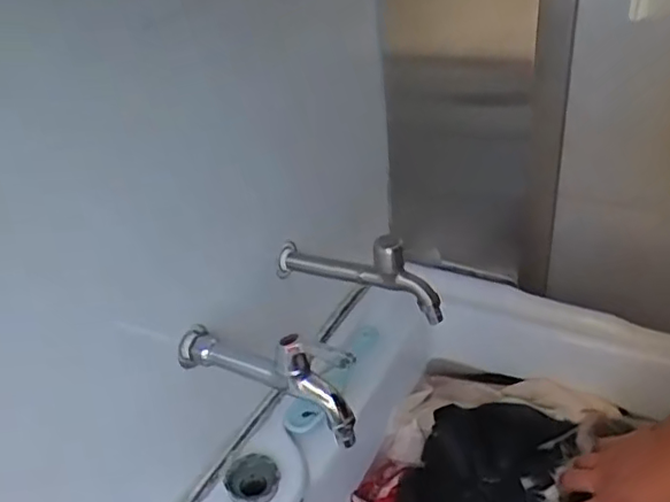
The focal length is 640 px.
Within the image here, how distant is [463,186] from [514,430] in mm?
392

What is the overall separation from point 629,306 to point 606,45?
16.33 inches

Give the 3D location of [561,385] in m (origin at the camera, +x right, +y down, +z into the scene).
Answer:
(0.298, 0.177, 0.828)

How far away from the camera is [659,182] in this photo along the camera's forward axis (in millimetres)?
1005

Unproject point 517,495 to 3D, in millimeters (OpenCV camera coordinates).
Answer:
(205, 274, 703)

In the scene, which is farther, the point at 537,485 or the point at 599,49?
the point at 599,49

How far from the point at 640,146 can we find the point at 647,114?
4.9 cm

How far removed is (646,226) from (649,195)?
0.050 metres

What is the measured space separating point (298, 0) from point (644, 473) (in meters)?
0.577

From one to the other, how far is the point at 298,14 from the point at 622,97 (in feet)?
1.750

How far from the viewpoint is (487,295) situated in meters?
0.867

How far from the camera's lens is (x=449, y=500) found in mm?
689

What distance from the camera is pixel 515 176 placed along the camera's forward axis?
1.023 metres

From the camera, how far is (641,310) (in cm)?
103.2

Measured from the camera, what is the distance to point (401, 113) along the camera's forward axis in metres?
0.918

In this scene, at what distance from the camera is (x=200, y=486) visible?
0.634 metres

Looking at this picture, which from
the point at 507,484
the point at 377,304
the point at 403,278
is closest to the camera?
the point at 403,278

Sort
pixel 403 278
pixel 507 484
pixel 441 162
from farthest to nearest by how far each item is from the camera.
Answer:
pixel 441 162 → pixel 507 484 → pixel 403 278

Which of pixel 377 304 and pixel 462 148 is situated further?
pixel 462 148

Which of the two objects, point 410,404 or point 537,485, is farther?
point 410,404

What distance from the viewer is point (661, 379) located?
76.6cm

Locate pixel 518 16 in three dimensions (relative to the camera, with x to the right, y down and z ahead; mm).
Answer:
(435, -553, 1520)

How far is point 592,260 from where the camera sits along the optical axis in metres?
1.027
